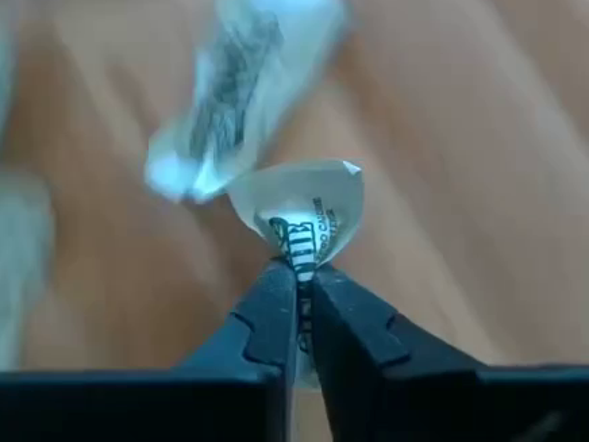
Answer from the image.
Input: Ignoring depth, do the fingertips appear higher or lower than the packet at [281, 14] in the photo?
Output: Lower.
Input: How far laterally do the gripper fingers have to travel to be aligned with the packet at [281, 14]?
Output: Left by 0.6 cm.
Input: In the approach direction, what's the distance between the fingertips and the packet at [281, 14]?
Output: 2.4 cm.
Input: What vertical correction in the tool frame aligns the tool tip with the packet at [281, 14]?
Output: Up by 6.1 cm.
